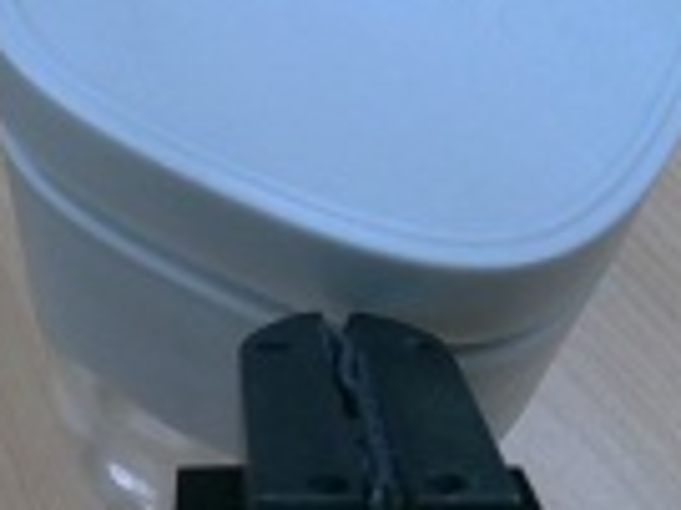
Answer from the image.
Q1. nearer the camera? the surface at x=320, y=330 or the surface at x=617, y=472
A1. The surface at x=320, y=330

Q2. Calculate the distance from the surface at x=320, y=330 to the surface at x=658, y=265. Report lengths in metres.
A2. Around 0.175 m

Q3. So which is further, the surface at x=658, y=265 or the surface at x=592, y=194?
A3. The surface at x=658, y=265

Q4. Let me know whether the surface at x=421, y=345 is farther from the camera than 0.04 m. Write 1 for yes and 0 for no.
A4. 1

